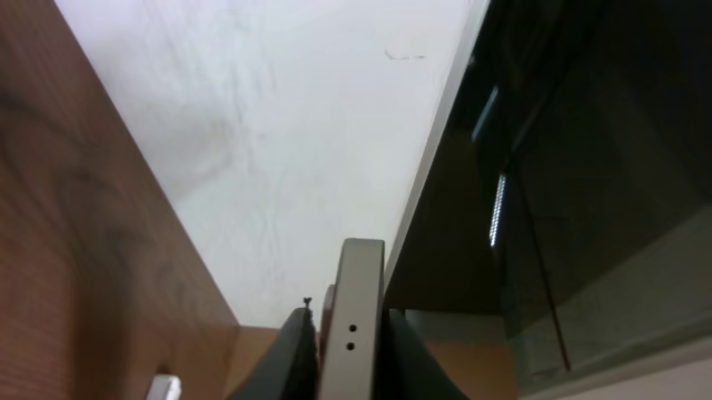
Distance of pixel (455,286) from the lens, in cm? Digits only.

100

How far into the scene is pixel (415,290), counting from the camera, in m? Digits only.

1.00

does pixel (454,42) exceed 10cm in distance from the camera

Yes

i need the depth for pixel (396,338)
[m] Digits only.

0.08

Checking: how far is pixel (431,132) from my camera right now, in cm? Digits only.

41

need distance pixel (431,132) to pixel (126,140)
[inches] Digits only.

14

